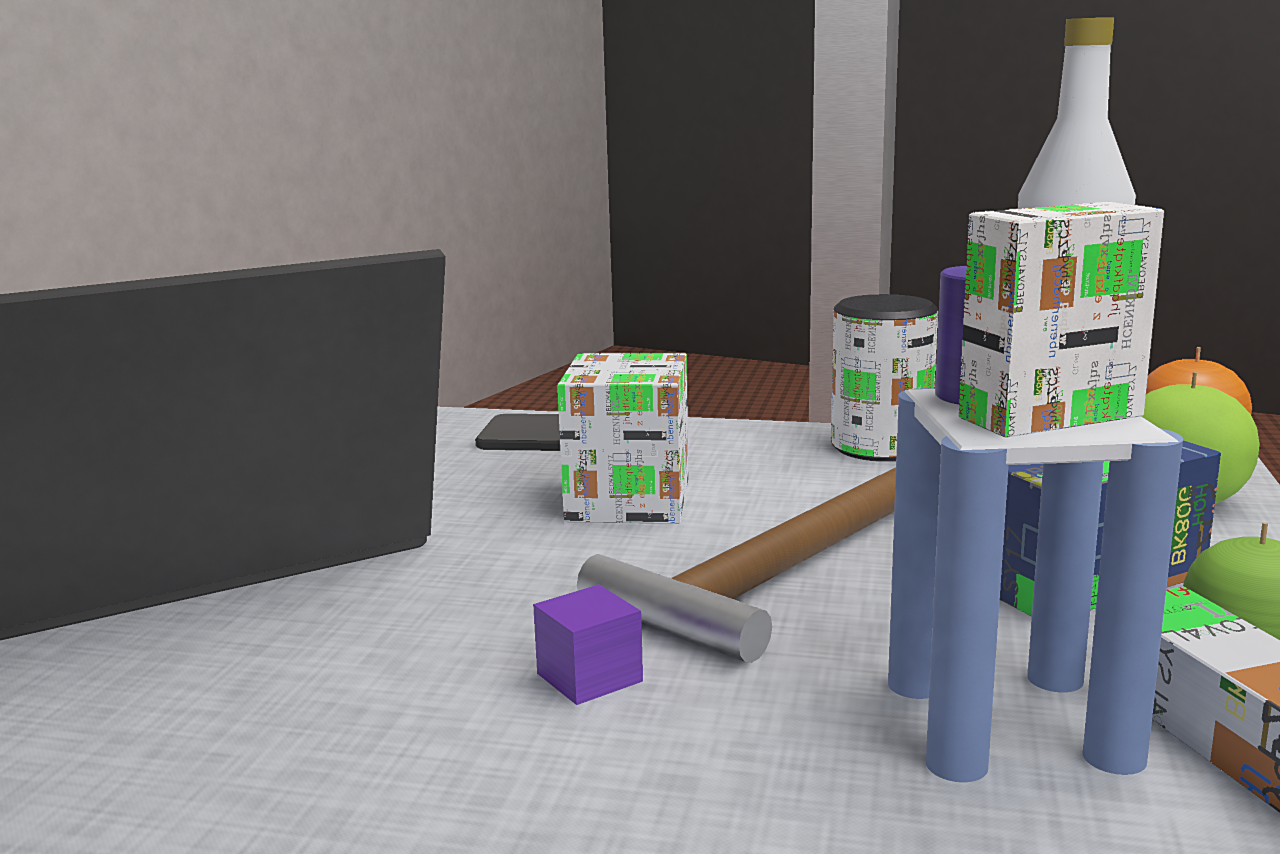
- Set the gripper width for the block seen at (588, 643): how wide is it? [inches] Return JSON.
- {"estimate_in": 2.0}
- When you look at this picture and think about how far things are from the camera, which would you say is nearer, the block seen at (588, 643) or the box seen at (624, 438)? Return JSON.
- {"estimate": "block"}
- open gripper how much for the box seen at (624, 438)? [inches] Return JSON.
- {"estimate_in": 3.1}
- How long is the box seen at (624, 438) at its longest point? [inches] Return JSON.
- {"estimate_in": 4.4}
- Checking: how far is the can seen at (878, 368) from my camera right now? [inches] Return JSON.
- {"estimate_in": 33.4}
